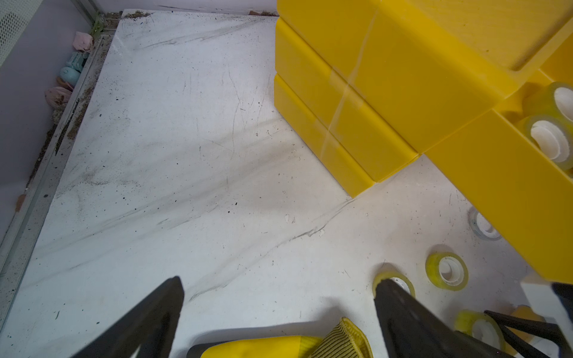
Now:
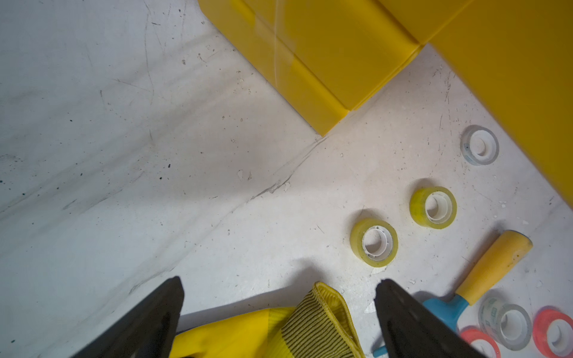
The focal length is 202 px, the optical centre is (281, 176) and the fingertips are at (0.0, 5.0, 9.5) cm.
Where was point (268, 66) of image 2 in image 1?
[317, 145]
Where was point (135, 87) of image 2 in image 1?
[222, 147]
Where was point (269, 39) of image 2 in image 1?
[323, 132]
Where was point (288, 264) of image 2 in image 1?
[318, 300]
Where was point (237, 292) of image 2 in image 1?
[273, 317]
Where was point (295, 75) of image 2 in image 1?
[338, 154]
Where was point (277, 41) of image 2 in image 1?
[329, 134]
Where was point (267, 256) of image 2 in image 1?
[301, 289]
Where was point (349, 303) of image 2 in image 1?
[370, 349]
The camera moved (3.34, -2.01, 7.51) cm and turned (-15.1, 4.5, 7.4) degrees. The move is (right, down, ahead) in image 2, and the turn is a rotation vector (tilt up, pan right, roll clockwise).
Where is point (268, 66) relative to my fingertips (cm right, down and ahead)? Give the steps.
Match in image 1: (317, 145)
Lens distortion: small
Corrected for the turn = (317, 145) rotated by (15.1, -4.5, -7.4) degrees = (295, 84)
Disparity in x = 295 - 268 = 27 px
Pixels from centre = 295 - 281 = 14 px
Depth = (focal length · move right - pixels from centre · move ahead) / disparity = (202 · 3.34 - 14 · 7.51) / 27 = (674.68 - 105.14) / 27 = 569.54 / 27 = 21.1 cm
Right of the camera ≈ -1.4 cm
Down from the camera ≈ -10.8 cm
Offset = (right, down, depth) - fingertips = (-1.4, -10.8, 21.1) - (0.0, 5.0, 9.5) = (-1.4, -15.8, 11.6) cm
Between the fingers? no
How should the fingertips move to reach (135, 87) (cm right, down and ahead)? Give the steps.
Match in image 1: (222, 147)
Lens distortion: small
Corrected for the turn = (222, 147) rotated by (15.1, -4.5, -7.4) degrees = (192, 98)
Disparity in x = 192 - 135 = 57 px
Pixels from centre = 192 - 281 = -89 px
Depth = (focal length · move right - pixels from centre · move ahead) / disparity = (202 · 3.34 - (-89) · 7.51) / 57 = (674.68 - (-668.39)) / 57 = 1343.07 / 57 = 23.6 cm
Right of the camera ≈ -17.1 cm
Down from the camera ≈ -9.7 cm
Offset = (right, down, depth) - fingertips = (-17.1, -9.7, 23.6) - (0.0, 5.0, 9.5) = (-17.1, -14.7, 14.1) cm
Between the fingers? no
